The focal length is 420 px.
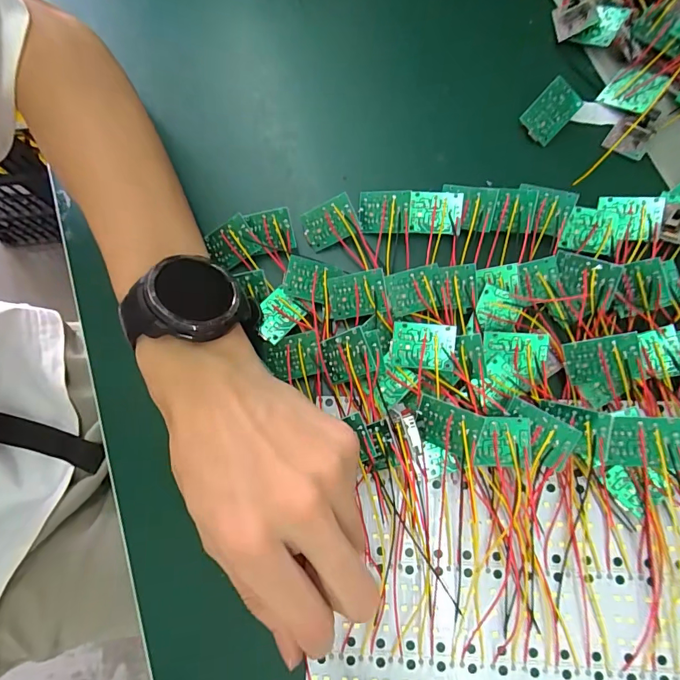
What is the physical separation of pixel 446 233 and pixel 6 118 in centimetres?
27.7

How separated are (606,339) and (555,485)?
87mm

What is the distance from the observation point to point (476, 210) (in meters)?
0.27

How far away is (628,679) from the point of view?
216 mm

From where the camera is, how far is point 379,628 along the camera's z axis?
229 millimetres

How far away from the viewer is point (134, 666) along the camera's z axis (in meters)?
0.89

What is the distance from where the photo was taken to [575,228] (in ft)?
0.87

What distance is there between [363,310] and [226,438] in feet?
0.36

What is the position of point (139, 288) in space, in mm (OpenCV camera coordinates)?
(-97, -25, 204)

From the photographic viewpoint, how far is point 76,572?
359 millimetres

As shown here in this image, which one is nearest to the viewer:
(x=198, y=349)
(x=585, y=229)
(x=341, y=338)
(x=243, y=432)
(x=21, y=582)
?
(x=243, y=432)

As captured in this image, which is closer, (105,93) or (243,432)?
(243,432)

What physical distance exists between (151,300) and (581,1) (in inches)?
14.03

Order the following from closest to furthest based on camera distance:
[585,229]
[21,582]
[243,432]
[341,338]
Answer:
[243,432]
[341,338]
[585,229]
[21,582]

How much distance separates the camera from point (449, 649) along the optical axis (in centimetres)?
22.4

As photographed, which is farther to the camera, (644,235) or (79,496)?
(79,496)

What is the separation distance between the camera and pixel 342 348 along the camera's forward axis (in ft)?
0.78

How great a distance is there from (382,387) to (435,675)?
15.3cm

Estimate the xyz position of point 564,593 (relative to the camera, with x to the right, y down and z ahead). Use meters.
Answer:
(0.121, 0.136, 0.226)

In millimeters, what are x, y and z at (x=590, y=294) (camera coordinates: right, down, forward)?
(142, -26, 239)

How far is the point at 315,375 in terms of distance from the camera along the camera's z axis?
0.25 metres

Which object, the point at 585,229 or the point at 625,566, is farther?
the point at 585,229

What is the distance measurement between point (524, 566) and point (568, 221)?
0.20 metres
